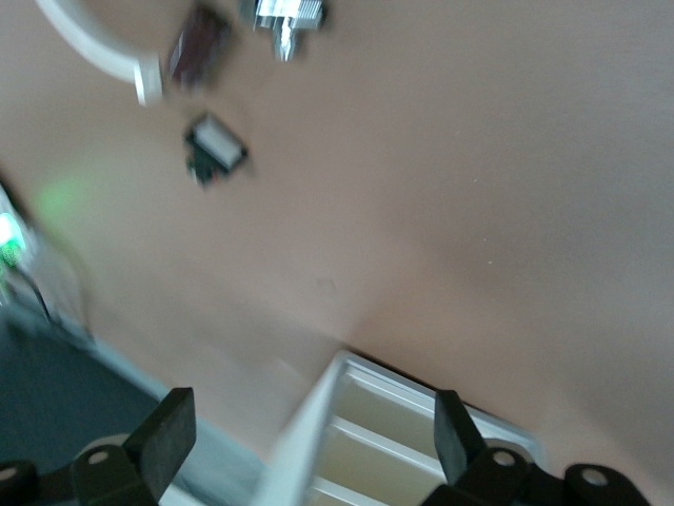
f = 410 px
So how far away from us is the black-and-white switch in this picture? Write numbers in words.
Answer: thirty-five centimetres
